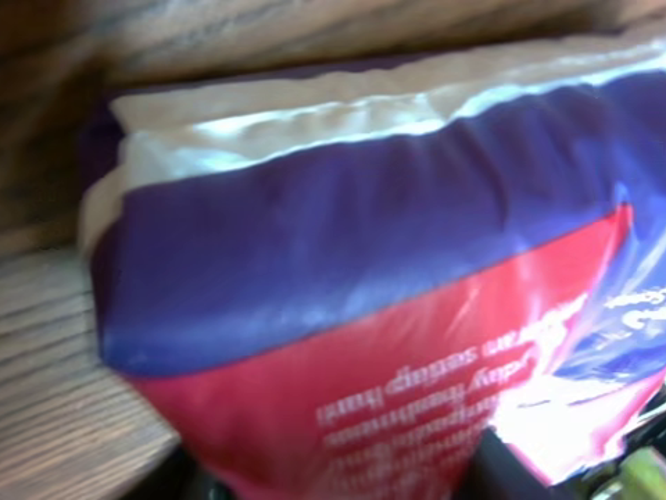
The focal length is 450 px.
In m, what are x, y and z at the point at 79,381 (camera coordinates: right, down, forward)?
(-0.059, 0.030, 0.103)

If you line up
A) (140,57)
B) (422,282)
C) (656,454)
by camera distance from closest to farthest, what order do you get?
(422,282) → (140,57) → (656,454)

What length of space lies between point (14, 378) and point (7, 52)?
68 mm

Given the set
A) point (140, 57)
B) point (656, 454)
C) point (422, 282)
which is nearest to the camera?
point (422, 282)

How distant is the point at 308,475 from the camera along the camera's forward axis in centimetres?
4.8

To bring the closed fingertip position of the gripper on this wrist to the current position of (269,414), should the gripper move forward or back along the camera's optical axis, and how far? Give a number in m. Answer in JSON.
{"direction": "back", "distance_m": 0.051}

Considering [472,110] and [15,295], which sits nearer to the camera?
[472,110]

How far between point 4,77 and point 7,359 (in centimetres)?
5.8

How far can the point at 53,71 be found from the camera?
64mm

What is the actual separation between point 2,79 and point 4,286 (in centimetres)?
3.8

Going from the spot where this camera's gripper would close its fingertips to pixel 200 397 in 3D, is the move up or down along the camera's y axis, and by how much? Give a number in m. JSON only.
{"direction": "up", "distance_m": 0.020}

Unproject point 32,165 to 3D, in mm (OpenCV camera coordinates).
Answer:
(-48, -13, 71)

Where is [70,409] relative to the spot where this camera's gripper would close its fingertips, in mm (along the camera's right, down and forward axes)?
(-61, 5, 12)

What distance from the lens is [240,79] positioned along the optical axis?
0.075 metres

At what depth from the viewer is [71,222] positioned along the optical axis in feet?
0.260

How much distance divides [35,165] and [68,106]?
0.012m

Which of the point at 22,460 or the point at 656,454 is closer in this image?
the point at 22,460

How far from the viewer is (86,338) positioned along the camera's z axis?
0.097 meters

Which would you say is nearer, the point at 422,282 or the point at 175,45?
the point at 422,282

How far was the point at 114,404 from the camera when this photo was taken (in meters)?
0.114

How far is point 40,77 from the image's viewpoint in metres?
0.064

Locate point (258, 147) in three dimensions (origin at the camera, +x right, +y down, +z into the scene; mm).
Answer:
(-8, -11, 49)

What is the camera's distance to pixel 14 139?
0.067 m

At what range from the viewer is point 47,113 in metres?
0.067

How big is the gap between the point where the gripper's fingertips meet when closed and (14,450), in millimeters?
78

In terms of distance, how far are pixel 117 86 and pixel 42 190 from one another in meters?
0.022
